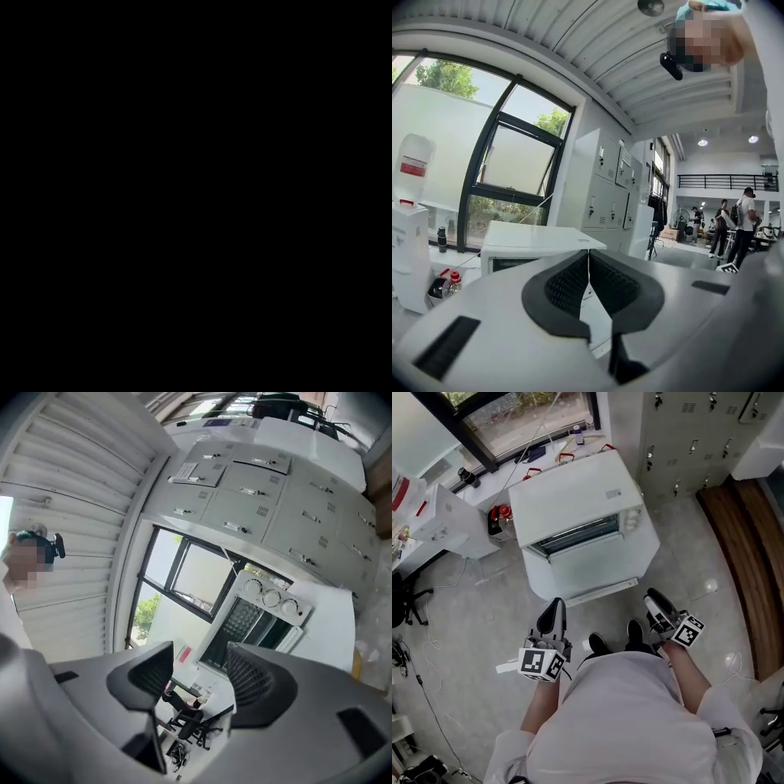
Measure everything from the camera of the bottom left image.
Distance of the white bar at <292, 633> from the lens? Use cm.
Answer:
28.8cm.
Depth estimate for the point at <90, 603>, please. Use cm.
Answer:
About 168.2cm.
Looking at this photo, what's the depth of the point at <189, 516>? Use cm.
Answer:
Depth: 80.4cm.
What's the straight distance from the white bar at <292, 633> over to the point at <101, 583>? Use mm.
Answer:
Roughly 2500mm in a straight line.
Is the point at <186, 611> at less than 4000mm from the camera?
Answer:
Yep
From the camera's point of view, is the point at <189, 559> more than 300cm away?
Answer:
Nope
